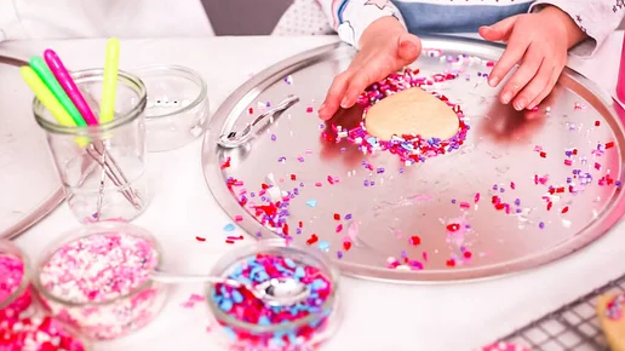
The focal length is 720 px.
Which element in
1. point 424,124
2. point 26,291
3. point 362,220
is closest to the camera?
point 26,291

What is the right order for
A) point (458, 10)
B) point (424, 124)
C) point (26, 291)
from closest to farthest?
point (26, 291) → point (424, 124) → point (458, 10)

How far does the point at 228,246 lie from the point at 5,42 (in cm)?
61

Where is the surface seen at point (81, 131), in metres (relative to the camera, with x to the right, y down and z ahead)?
(-0.22, -0.04, 0.68)

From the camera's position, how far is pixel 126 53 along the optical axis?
1.06m

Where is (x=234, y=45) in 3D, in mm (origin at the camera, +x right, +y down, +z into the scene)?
(-117, -194, 1078)

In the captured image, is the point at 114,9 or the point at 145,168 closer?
the point at 145,168

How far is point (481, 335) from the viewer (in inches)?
24.5

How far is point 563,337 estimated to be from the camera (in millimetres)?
596

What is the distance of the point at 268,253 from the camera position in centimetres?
67

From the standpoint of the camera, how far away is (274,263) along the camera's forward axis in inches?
25.7

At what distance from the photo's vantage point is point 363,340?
0.62 m

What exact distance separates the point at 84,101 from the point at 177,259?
18 cm

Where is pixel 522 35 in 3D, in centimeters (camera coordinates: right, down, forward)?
(28, -18, 96)

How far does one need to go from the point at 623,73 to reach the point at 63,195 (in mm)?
676

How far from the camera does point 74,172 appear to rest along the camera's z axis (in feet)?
2.59

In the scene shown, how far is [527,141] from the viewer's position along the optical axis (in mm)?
851

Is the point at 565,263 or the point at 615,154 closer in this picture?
the point at 565,263

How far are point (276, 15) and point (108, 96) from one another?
1.34 meters

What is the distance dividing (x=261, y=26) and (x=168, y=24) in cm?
79

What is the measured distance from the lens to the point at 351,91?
2.98 feet

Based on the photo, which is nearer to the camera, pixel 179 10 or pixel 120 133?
pixel 120 133

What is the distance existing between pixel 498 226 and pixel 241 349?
0.95ft
